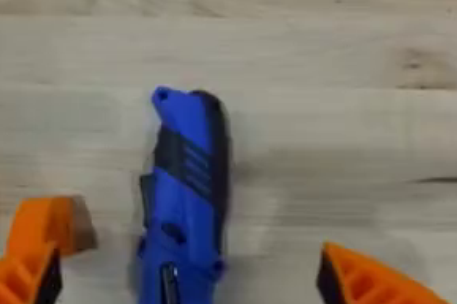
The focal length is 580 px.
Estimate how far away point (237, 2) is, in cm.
38.0
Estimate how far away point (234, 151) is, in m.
0.384
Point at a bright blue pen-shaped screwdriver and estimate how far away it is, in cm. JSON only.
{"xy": [181, 276], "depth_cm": 34.6}
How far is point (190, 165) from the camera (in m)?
0.348
